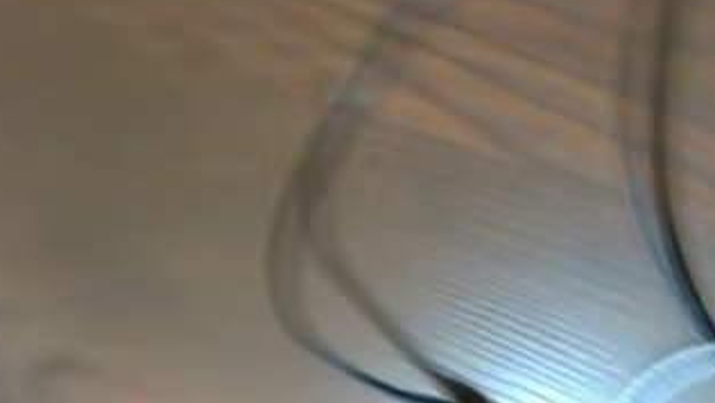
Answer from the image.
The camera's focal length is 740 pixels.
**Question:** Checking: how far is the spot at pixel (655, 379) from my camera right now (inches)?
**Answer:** That's 10 in.

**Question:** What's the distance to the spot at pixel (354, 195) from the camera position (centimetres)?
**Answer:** Estimated at 32 cm.

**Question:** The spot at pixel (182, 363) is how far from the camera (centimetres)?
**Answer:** That's 39 cm.

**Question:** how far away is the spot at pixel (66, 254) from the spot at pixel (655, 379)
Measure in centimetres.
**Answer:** roughly 34 cm

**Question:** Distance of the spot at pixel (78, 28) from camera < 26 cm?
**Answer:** no

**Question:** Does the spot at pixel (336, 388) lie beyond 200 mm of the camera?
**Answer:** yes

